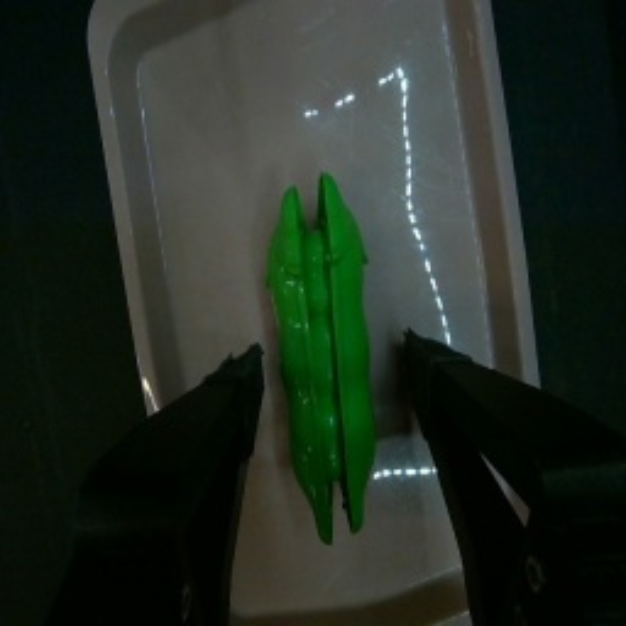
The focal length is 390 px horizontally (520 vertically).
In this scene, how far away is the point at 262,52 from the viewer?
0.150m

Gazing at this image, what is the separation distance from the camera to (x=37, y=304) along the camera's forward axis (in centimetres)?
15.3

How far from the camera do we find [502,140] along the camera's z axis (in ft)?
0.468

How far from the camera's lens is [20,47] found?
152 millimetres

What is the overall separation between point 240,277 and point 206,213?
2.3 centimetres

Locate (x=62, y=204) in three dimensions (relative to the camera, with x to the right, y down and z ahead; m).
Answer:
(-0.102, -0.032, 0.153)

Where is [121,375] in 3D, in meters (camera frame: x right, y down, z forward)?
(-0.078, 0.019, 0.154)

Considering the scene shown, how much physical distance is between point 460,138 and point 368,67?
0.042 meters

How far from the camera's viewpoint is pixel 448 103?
15.1cm

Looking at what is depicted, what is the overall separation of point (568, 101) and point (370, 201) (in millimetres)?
86

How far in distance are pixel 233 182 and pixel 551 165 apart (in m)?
0.128

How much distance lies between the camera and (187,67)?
0.150 meters

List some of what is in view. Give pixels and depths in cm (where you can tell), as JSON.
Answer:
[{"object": "peas", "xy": [326, 368]}, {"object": "shallow tray", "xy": [172, 147], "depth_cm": 15.1}]

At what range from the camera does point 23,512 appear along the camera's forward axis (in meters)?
0.155

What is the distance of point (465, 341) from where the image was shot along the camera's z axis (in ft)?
0.505
